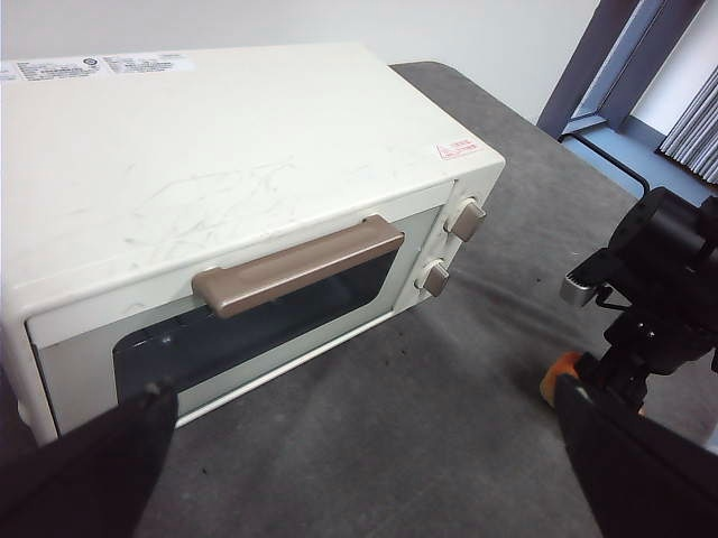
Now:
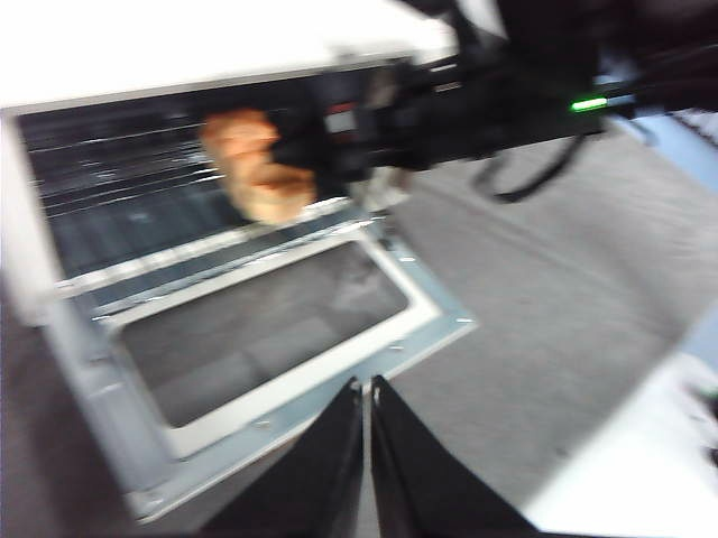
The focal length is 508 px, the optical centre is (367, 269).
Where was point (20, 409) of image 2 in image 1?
out of view
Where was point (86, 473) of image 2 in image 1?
out of view
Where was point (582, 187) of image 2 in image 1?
hidden
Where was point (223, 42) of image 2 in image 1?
[272, 196]
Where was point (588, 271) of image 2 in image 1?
hidden
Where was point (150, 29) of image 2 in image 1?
[200, 190]
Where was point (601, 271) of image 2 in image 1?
hidden
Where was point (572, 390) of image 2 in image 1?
hidden
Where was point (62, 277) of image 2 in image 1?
hidden
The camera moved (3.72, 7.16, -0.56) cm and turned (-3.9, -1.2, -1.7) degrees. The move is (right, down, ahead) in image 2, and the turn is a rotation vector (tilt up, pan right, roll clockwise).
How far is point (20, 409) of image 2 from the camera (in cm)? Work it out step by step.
Match in image 1: out of view, so can't triangulate
Estimated depth ≈ 34.1 cm
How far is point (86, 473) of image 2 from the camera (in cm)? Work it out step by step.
Match in image 1: out of view, so can't triangulate
Estimated depth ≈ 32.7 cm
